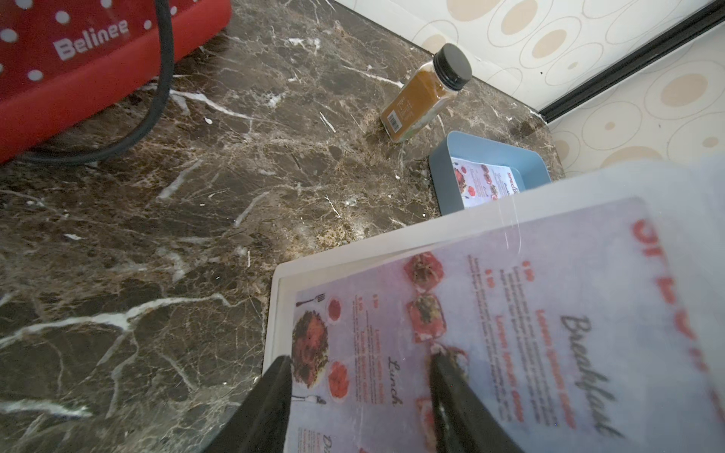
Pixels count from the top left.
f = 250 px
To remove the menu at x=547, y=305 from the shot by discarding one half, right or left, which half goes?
right
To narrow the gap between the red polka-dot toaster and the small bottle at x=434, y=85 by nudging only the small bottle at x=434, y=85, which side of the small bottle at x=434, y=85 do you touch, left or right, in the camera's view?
right
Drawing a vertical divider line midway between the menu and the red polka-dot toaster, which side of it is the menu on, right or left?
right
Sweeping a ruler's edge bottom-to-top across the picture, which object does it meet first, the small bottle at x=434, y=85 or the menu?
the menu
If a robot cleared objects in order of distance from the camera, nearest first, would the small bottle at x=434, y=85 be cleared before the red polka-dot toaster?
no
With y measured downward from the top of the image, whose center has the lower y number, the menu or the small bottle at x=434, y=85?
the small bottle
